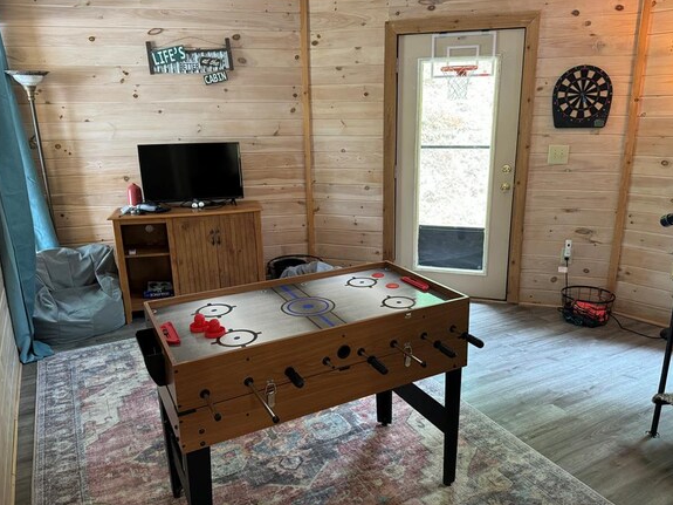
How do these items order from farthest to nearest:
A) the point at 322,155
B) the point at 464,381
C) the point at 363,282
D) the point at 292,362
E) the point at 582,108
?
the point at 322,155 → the point at 582,108 → the point at 464,381 → the point at 363,282 → the point at 292,362

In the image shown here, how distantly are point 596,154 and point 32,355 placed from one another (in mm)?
3942

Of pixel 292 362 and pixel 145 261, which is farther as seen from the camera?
pixel 145 261

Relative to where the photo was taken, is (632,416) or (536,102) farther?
(536,102)

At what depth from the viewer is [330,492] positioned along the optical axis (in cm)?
204

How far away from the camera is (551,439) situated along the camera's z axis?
2.31 meters

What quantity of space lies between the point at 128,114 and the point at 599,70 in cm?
339

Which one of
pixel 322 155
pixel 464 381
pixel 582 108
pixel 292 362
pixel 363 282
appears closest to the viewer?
pixel 292 362

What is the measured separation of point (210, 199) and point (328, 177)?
0.98 meters

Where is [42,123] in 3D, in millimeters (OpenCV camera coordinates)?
(-2130, -934, 3773)

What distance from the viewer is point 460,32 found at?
11.9 ft

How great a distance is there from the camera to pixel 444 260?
414cm

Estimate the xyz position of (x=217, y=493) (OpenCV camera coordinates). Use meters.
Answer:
(-0.47, 0.96, 2.04)

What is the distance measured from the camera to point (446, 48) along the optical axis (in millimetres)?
3680

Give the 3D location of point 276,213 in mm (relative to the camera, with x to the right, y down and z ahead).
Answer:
(-504, -327, 4356)

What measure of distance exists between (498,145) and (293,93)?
167cm

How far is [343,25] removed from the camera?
3900 mm

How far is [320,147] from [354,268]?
214 centimetres

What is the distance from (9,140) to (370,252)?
2605mm

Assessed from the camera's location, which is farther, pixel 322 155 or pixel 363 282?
pixel 322 155

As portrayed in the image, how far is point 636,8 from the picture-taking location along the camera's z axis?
3.30 meters

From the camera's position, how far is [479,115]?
3743mm

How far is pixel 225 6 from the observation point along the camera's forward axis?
390cm
